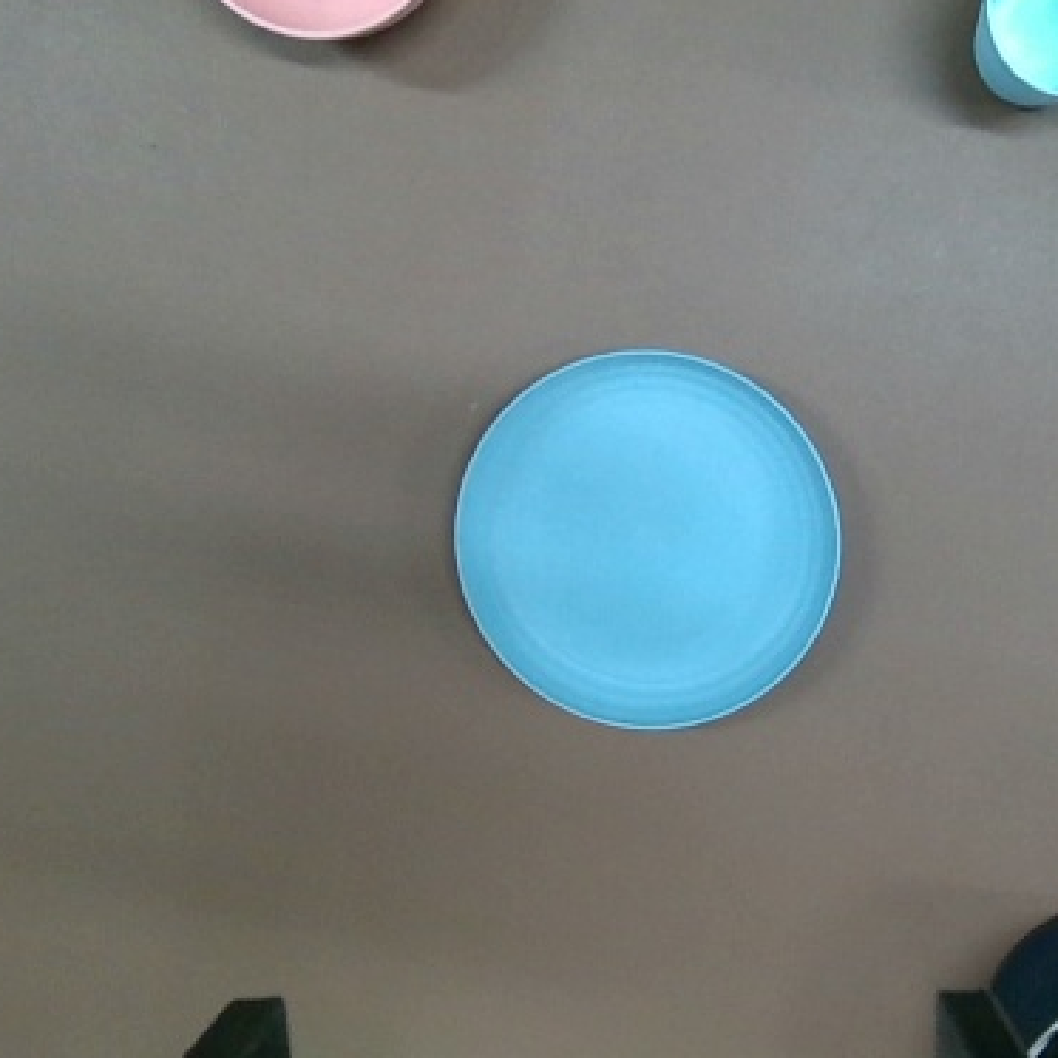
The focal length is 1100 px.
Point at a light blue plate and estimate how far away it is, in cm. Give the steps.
Pixel: (648, 526)
Opposite edges: (458, 540), (838, 540)
Span in the image = 838 - 458 = 380 px
Physical span ≈ 20.1 cm
Depth = focal length * physical span / span in the image = 1100 * 20.1 / 380 = 58.2 cm
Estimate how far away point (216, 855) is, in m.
0.657
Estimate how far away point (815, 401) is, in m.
0.573
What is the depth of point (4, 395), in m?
0.594
